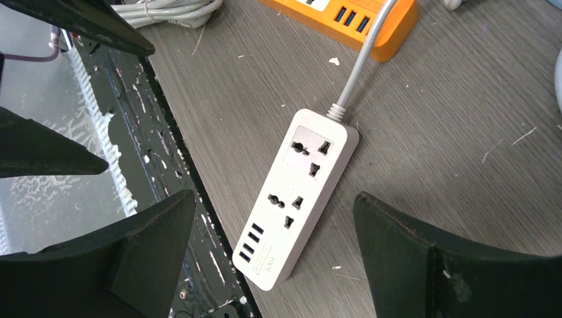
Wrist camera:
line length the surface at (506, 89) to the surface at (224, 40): 26.7 cm.
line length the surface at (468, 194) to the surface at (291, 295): 17.4 cm.
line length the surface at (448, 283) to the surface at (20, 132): 23.2 cm.
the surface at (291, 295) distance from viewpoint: 27.0 cm.
